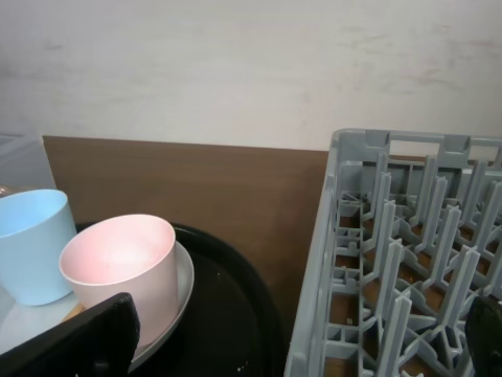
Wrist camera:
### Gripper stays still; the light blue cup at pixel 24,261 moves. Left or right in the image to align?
Right.

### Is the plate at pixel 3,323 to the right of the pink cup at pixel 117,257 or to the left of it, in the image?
Left.

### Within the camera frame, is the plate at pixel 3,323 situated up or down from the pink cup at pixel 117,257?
Down.

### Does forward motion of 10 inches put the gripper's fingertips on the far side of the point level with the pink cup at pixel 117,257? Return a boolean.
True

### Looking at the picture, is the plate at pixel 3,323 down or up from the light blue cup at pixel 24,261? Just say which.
Down.

